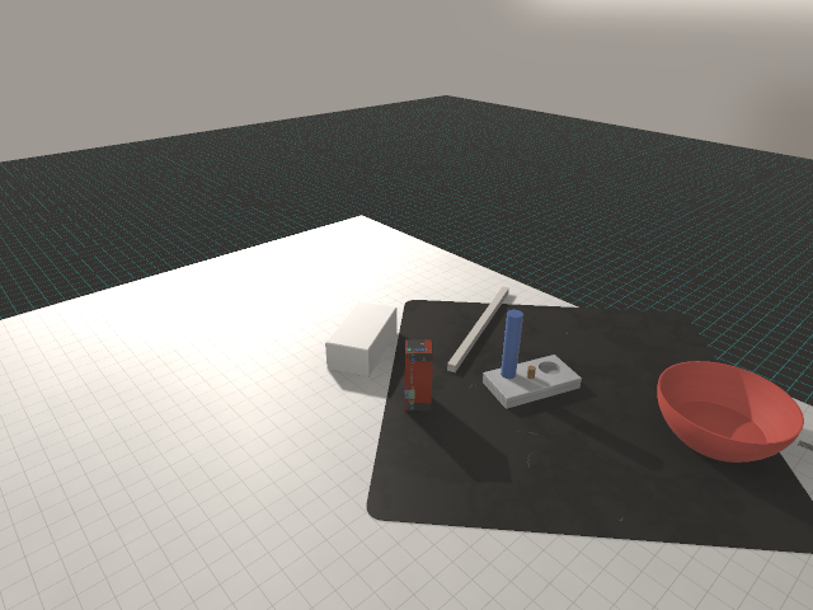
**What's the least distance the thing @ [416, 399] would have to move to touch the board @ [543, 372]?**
2.3in.

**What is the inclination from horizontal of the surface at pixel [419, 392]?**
90 deg.

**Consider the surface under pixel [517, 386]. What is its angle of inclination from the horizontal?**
0 deg.

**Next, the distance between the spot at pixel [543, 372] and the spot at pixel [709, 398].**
6.1in.

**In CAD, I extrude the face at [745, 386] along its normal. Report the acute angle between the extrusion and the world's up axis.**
69 deg.

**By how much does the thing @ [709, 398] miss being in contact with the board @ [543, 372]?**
2.8in.

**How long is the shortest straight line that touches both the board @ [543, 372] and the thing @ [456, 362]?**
1.2in.

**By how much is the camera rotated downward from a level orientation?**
29 deg.

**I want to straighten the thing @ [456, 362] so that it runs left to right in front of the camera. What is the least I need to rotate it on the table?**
65 deg.

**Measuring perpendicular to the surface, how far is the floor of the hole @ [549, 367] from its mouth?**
0.3in.

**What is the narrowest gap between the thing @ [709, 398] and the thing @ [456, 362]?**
7.5in.

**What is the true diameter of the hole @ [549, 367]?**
0.9in.

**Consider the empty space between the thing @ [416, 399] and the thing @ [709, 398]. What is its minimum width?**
7.9in.

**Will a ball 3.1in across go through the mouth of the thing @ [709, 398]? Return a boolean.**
True

